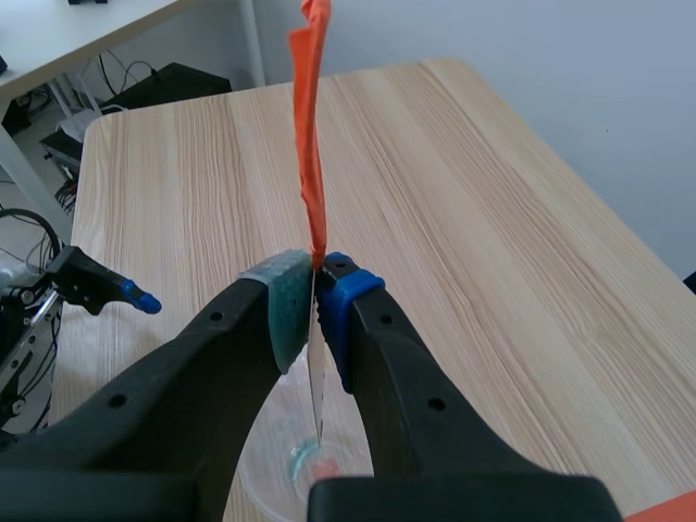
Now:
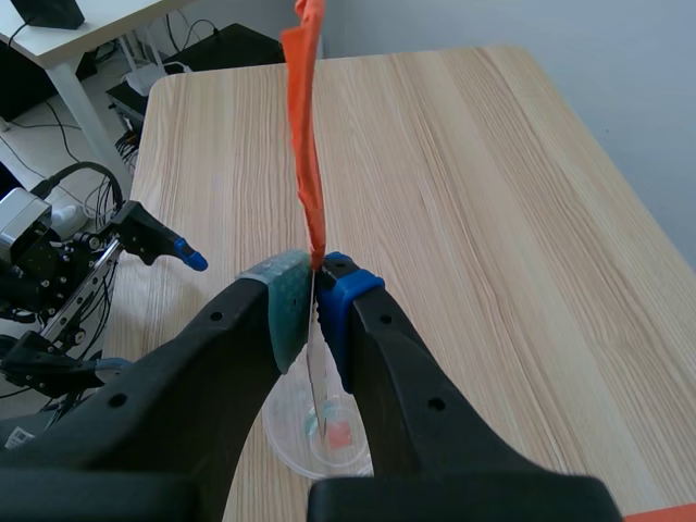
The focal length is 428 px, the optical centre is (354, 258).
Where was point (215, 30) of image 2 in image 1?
[153, 71]
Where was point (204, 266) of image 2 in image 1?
[158, 308]
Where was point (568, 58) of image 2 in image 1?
[503, 66]
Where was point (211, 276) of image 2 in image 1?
[168, 318]
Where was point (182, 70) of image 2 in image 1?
[119, 111]
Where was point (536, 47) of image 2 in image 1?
[472, 58]
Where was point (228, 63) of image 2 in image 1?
[169, 102]
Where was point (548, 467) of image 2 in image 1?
[548, 468]
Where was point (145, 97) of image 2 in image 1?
[81, 141]
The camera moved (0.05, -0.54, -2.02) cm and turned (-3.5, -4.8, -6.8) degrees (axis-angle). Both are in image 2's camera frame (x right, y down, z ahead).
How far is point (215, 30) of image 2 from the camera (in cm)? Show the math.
Match in image 1: (153, 71)
Lens distortion: small
Corrected for the turn = (153, 71) rotated by (3.5, 4.8, 6.8) degrees = (214, 25)
Shift in y = 25 - 30 = -5 px, too small to triangulate
Depth by eye ≈ 126.2 cm
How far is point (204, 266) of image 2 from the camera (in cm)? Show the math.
Match in image 1: (158, 308)
Lens distortion: small
Corrected for the turn = (158, 308) rotated by (3.5, 4.8, 6.8) degrees = (198, 260)
Shift in x = 198 - 204 = -6 px, too small to triangulate
Depth by eye ≈ 37.1 cm
